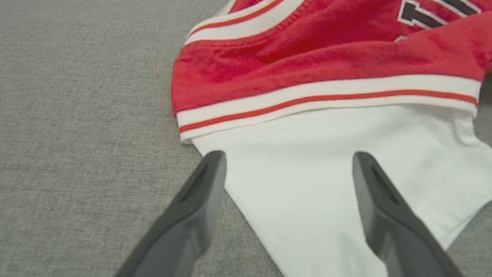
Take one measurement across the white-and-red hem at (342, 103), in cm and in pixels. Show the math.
Physical span ≈ 16.0 cm
Edge pixels: (177, 118), (479, 92)
Span in the image = √((479 − 177)² + (118 − 92)²) = 303 px
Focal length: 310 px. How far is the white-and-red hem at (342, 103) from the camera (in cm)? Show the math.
Depth = focal length × physical span / span in the image = 310 × 16.0 / 303 = 16.4 cm
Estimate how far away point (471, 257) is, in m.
0.138
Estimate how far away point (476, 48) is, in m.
0.170
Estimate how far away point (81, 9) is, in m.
0.253
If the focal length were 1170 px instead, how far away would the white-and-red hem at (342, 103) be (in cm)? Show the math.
Depth = focal length × physical span / span in the image = 1170 × 16.0 / 303 = 61.8 cm
